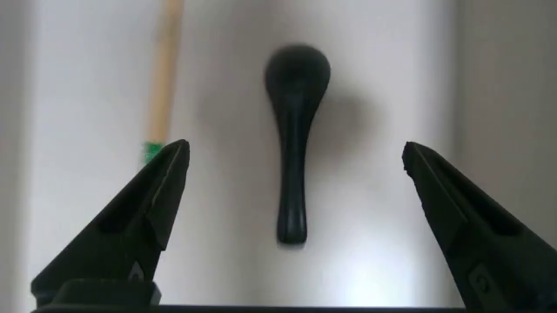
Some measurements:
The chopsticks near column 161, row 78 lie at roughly 21.0 cm from the camera.
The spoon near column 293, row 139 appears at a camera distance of 20.7 cm.
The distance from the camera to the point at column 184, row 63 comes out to 20.5 cm.
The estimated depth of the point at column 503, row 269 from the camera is 7.7 cm.
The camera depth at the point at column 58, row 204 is 22.0 cm.
